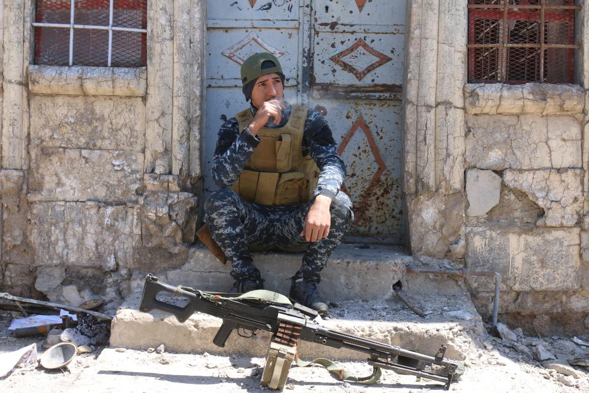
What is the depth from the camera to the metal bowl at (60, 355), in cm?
303.9
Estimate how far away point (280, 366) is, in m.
2.701
